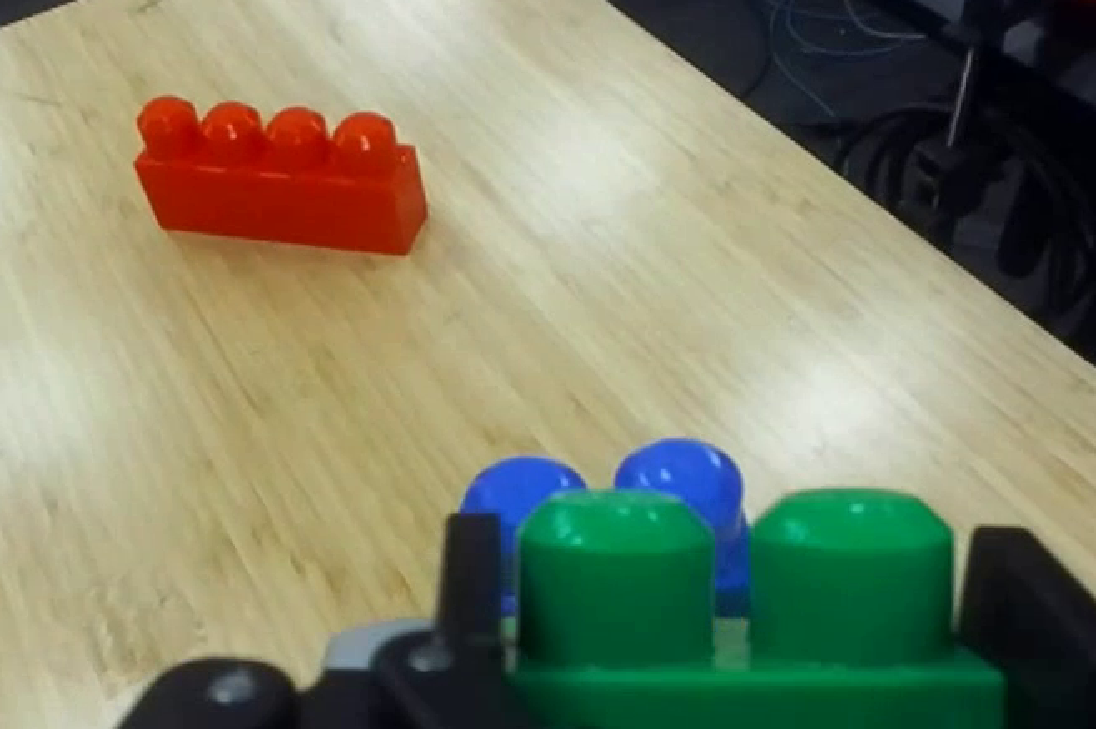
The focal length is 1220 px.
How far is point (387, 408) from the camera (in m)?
0.49
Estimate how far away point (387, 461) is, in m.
0.48
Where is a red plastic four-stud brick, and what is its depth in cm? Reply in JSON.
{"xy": [278, 168], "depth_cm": 54.3}
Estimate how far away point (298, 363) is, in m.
0.52
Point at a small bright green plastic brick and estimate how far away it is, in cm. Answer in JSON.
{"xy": [763, 623], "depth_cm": 15.9}
